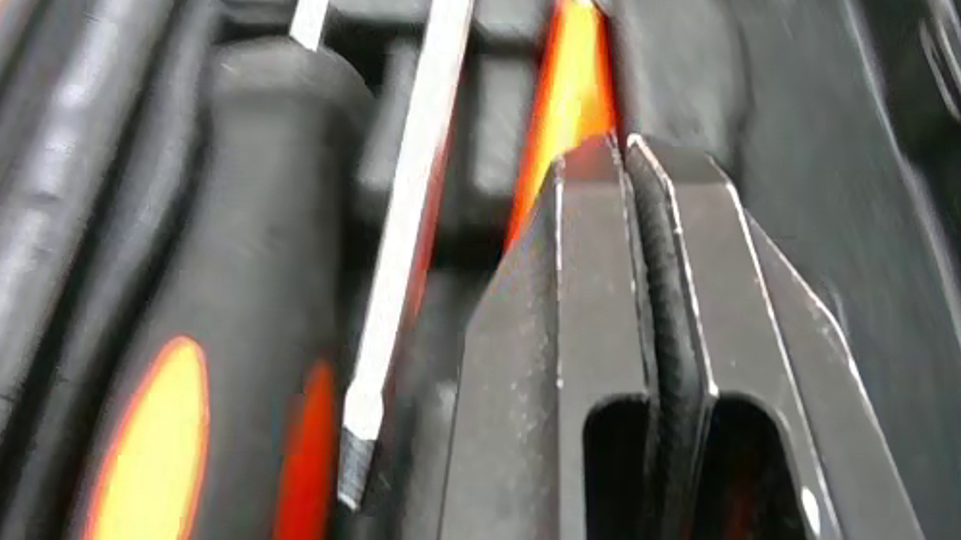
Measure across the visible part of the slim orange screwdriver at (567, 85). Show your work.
Physical span ≈ 1.2 cm
Edge pixels: (539, 80), (615, 95)
Span in the image = sqrt((615 - 539)^2 + (95 - 80)^2) = 77 px
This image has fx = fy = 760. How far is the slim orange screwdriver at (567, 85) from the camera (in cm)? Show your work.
Distance from the camera = focal length * physical span / span in the image = 760 * 1.2 / 77 = 11.8 cm
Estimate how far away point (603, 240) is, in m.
0.07
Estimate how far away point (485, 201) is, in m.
0.11
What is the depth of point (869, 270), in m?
0.12
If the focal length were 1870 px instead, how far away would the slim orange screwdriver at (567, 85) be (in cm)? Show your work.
Distance from the camera = focal length * physical span / span in the image = 1870 * 1.2 / 77 = 29.1 cm
